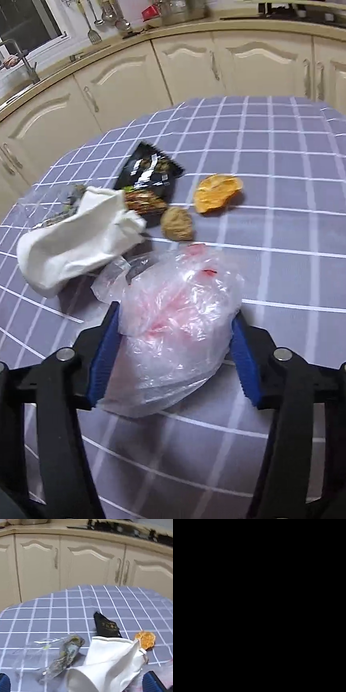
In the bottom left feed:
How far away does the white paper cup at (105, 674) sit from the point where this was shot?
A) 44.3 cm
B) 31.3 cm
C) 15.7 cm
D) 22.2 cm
C) 15.7 cm
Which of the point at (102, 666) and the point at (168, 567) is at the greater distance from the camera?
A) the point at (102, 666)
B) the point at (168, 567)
B) the point at (168, 567)
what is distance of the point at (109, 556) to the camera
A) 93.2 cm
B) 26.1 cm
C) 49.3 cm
A) 93.2 cm
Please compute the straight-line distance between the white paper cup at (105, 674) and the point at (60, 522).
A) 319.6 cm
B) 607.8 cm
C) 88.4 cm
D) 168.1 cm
D) 168.1 cm
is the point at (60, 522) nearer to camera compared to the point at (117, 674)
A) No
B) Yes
A) No
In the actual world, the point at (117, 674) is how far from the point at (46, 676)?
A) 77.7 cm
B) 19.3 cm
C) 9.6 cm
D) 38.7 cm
C) 9.6 cm
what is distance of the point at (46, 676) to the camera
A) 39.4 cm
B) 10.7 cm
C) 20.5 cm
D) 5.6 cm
C) 20.5 cm
